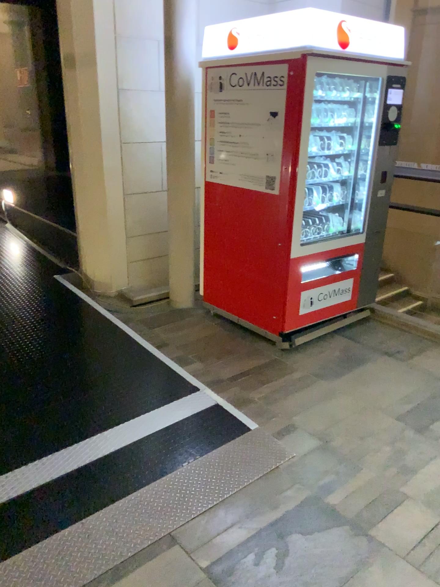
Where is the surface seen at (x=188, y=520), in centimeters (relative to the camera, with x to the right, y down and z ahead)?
(-12, 92, 192)

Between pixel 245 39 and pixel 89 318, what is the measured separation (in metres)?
2.12

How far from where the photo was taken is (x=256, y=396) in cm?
277

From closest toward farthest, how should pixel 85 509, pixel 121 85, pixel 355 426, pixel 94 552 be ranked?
1. pixel 94 552
2. pixel 85 509
3. pixel 355 426
4. pixel 121 85

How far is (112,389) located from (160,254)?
193cm

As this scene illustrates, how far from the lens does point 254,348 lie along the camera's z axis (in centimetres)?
335

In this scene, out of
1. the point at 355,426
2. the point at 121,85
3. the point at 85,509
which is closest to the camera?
the point at 85,509

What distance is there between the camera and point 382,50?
3.10 m

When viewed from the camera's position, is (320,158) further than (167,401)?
Yes

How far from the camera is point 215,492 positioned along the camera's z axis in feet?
6.76

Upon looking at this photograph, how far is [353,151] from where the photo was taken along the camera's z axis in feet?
14.0

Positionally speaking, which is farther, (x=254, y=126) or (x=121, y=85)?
(x=121, y=85)

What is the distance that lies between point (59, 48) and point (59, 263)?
1795 millimetres

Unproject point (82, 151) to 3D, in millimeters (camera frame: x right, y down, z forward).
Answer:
(-1066, -1059, 3795)

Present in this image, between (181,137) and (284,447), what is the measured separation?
7.86 feet

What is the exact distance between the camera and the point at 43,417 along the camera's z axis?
96.8 inches

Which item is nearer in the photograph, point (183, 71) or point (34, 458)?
point (34, 458)

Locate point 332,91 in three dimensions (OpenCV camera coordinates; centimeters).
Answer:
(97, -168, 418)

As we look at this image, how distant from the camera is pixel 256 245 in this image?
10.8ft

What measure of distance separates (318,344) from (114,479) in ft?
5.90

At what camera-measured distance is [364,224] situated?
3.49 meters

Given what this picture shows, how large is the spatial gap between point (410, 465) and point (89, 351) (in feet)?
6.41

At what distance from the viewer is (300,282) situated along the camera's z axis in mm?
3289
